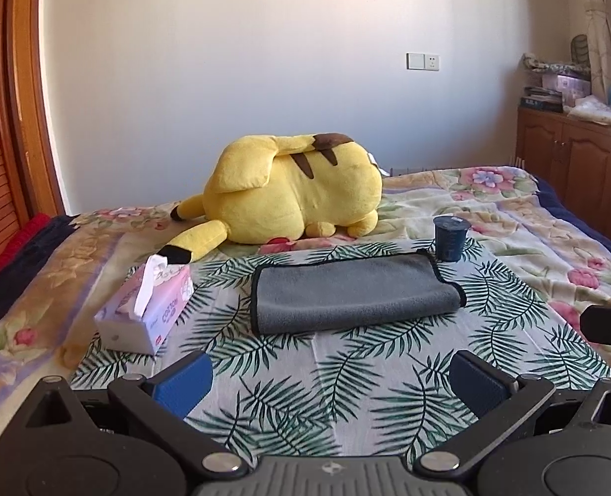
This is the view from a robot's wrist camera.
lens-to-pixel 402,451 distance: 28.7 centimetres
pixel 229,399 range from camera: 37.0 centimetres
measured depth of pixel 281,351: 44.1 centimetres
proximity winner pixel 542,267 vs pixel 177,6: pixel 542,267
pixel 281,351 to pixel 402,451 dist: 20.0 centimetres
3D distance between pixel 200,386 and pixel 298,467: 7.7 centimetres
